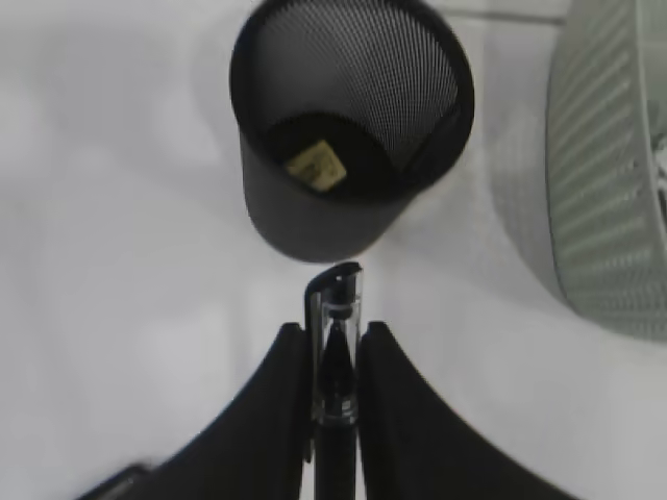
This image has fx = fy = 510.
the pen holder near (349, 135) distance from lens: 260 mm
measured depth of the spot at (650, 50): 309 mm
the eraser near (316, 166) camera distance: 249 mm
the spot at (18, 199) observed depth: 247 mm
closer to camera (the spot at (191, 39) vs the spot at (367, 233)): The spot at (367, 233)
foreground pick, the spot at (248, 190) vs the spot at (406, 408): The spot at (406, 408)
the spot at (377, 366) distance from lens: 94 mm
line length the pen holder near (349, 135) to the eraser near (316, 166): 26 mm
